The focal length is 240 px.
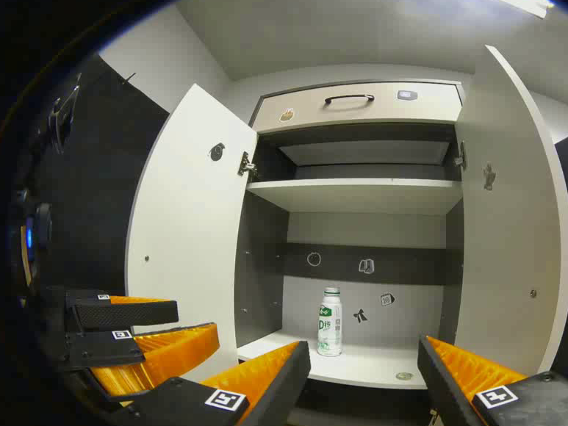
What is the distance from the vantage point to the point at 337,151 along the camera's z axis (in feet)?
2.108

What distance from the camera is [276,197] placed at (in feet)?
1.974

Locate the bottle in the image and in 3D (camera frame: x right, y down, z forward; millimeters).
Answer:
(329, 322), at (89, 281, 469)

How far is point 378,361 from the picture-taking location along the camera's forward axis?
40.7cm

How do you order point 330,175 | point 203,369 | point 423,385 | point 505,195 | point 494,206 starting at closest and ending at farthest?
1. point 505,195
2. point 494,206
3. point 423,385
4. point 203,369
5. point 330,175

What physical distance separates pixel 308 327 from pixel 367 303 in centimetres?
20.2

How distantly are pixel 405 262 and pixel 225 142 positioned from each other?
0.564 metres

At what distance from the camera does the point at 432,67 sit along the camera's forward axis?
1364 mm

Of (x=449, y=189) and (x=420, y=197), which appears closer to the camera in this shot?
(x=449, y=189)

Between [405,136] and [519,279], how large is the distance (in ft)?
1.455

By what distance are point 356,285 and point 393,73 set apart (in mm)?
1917

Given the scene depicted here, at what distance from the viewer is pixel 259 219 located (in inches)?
23.79

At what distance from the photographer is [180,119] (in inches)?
14.14

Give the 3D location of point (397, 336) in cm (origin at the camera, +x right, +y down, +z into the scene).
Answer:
(29.4, 39.1, 50.8)

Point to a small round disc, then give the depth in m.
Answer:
(404, 376), 0.319 m

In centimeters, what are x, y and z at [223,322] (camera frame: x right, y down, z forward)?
(-14.5, 24.6, 43.5)

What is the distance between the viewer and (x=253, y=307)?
547mm

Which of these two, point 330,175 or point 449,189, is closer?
point 449,189

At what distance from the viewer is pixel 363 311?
57.2cm
